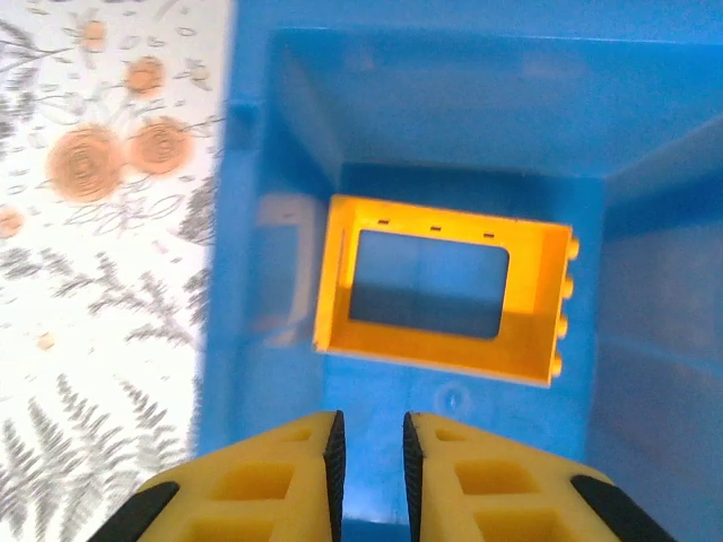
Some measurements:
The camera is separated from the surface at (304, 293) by 16.4 cm.
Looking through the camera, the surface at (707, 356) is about 13.1 cm away.
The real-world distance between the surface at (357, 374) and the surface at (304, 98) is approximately 12.8 cm.
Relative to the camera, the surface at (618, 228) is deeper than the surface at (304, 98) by 5.6 cm.
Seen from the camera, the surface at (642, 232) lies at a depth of 17.3 cm.
